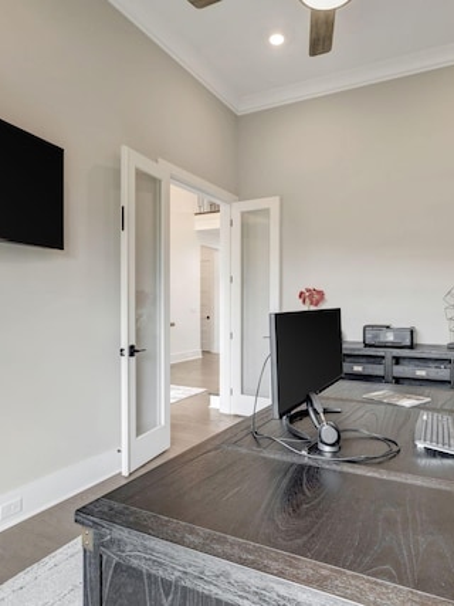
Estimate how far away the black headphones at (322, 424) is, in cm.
130.7
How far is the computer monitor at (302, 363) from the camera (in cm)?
141.3
